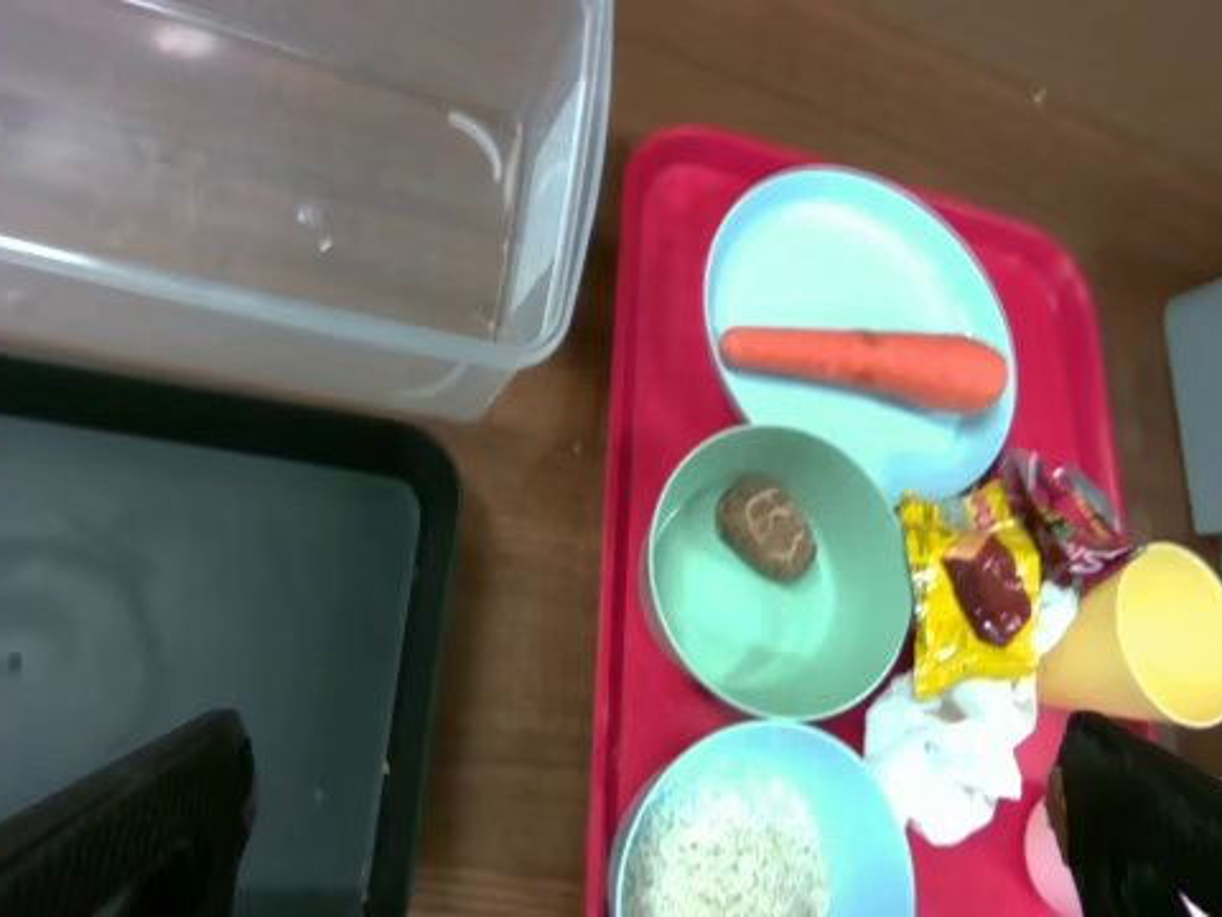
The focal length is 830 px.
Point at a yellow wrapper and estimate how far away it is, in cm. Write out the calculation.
Location: (955, 658)
Edge pixels: (914, 594), (1041, 583)
Size in the image = sqrt((1041 - 914)^2 + (594 - 583)^2) = 127 px
Real size ≈ 5.1 cm
Depth = focal length * real size / size in the image = 830 * 5.1 / 127 = 33.3 cm
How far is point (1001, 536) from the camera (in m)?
0.348
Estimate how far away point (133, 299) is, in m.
0.242
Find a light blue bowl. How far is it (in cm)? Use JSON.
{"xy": [765, 747], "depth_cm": 32.3}
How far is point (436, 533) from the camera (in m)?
0.311
